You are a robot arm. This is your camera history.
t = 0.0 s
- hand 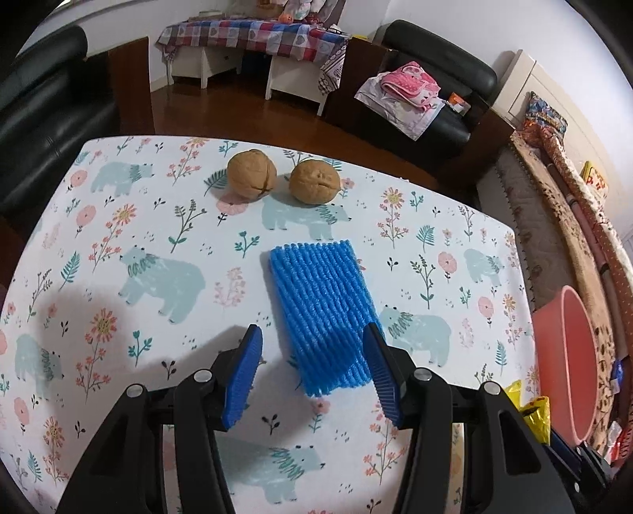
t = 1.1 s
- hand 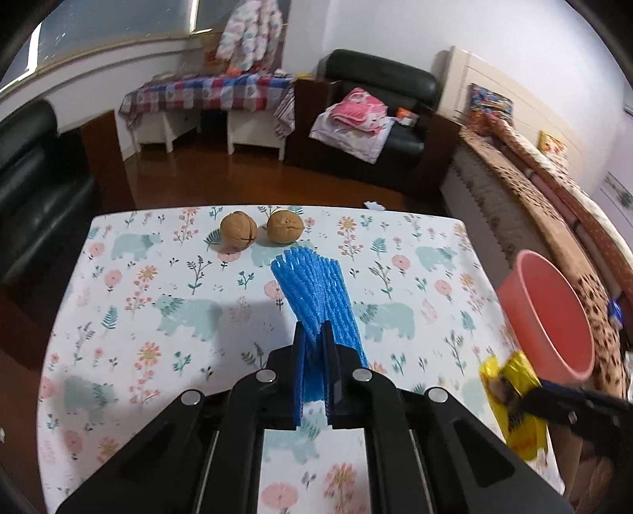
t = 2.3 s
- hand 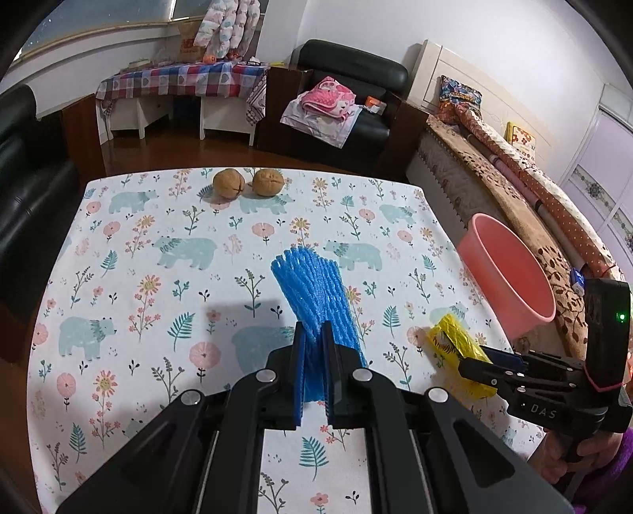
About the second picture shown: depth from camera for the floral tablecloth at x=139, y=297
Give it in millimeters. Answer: approx. 185 millimetres
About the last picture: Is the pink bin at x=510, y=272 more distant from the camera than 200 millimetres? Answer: yes
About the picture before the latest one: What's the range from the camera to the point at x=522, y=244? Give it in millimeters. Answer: approx. 571 millimetres
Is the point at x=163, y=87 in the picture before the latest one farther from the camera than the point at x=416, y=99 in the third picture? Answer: no
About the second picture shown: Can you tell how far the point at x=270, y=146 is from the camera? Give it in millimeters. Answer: approx. 1378 millimetres
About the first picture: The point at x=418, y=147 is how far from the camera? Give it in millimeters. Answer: approx. 1079 millimetres
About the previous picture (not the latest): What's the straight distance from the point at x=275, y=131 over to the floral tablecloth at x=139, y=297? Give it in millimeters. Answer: approx. 1319 millimetres
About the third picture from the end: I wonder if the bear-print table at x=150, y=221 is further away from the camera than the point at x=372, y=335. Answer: yes
